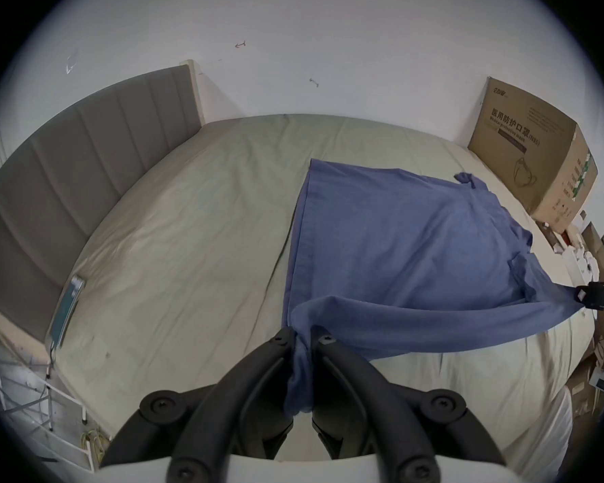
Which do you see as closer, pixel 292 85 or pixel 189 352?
pixel 189 352

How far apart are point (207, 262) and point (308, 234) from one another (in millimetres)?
153

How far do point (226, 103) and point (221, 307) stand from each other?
100.1 cm

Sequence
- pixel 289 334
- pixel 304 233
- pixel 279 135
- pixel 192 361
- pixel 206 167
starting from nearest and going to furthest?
pixel 289 334 → pixel 192 361 → pixel 304 233 → pixel 206 167 → pixel 279 135

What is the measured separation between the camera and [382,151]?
0.517m

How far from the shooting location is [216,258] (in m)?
0.263

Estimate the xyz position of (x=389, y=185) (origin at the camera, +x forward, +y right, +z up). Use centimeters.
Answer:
(36.3, 17.9, 11.7)

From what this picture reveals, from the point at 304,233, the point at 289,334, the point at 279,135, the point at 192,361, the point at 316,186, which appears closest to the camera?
the point at 289,334

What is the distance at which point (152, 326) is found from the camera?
0.623 ft

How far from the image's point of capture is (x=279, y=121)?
0.707 meters

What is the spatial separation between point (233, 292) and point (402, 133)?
2.902ft

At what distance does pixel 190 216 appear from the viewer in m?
0.326

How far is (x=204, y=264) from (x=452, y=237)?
1.326 ft

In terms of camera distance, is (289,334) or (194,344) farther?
(194,344)

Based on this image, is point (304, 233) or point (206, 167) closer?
point (304, 233)

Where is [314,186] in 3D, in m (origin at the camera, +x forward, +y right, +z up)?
(0.363, 0.024, 0.107)

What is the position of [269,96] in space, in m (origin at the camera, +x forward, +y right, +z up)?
(0.751, -0.155, 0.699)

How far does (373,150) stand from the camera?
516 millimetres

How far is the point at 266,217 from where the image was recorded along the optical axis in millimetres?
317

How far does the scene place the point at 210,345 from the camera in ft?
0.600

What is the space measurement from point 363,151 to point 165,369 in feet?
2.088

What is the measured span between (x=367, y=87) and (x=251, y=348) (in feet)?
3.391

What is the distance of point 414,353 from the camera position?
173mm
